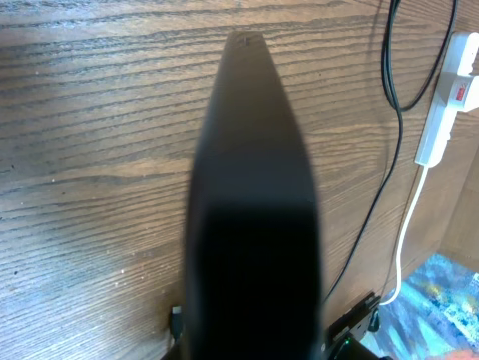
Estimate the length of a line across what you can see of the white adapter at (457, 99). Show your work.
True span ~ 19.3 cm
Endpoints: (441, 158), (477, 34)
Span in pixels = sqrt((477 - 441)**2 + (158 - 34)**2) = 129 px
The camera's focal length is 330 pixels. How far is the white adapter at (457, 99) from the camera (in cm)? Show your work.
Depth = focal length * true span / span in pixels = 330 * 19.3 / 129 = 49.4 cm
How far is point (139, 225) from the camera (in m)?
0.232
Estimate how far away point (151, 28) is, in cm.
18.9
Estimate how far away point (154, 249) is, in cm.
24.9
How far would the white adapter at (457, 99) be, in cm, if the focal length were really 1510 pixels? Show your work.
Depth = focal length * true span / span in pixels = 1510 * 19.3 / 129 = 225.9 cm
